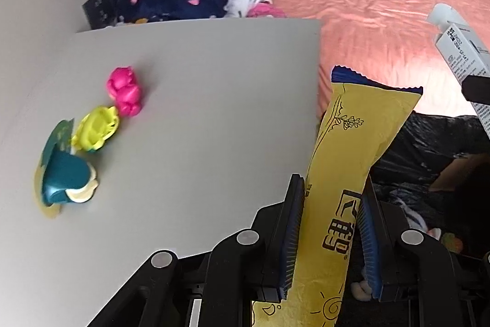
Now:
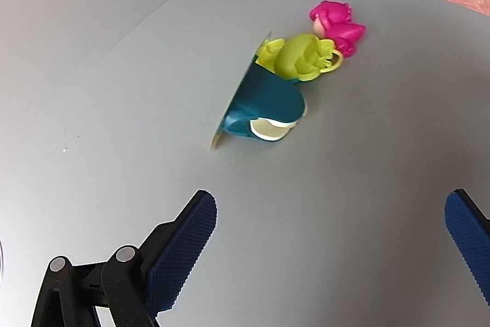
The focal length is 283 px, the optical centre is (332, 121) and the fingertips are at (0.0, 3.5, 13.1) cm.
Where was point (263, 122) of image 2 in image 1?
[73, 190]
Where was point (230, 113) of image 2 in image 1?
[46, 189]
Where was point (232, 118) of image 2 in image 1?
[50, 191]
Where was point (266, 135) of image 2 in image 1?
[79, 198]
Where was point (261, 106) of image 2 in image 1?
[62, 180]
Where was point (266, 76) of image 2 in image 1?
[60, 156]
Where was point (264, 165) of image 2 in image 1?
[87, 221]
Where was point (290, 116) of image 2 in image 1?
[81, 183]
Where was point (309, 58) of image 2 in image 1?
[99, 128]
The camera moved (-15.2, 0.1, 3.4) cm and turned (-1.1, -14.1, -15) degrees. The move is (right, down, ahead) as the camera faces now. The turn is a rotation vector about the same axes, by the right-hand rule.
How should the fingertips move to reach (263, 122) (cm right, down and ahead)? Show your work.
Same point in image 1: (73, 190)
Lens distortion: too large to triangulate
Depth: about 19.3 cm
Right of the camera = (x - centre x) * depth / focal length = (263 - 332) * 19.3 / 283 = -4.7 cm
Down from the camera = (y - centre y) * depth / focal length = (122 - 121) * 19.3 / 283 = 0.1 cm
Offset = (right, down, depth) - fingertips = (-4.7, 0.1, 19.3) - (0.0, 3.5, 13.1) = (-4.7, -3.4, 6.2) cm
If I closed now, would that point be between the fingertips? no
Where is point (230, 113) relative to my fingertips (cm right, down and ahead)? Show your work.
Same point in image 1: (46, 189)
Lens distortion: too large to triangulate
Depth: about 16.6 cm
Right of the camera: about -6.3 cm
Down from the camera: about -0.5 cm
Offset = (right, down, depth) - fingertips = (-6.3, -0.5, 16.6) - (0.0, 3.5, 13.1) = (-6.3, -4.0, 3.5) cm
If I closed now, would that point be between the fingertips? no
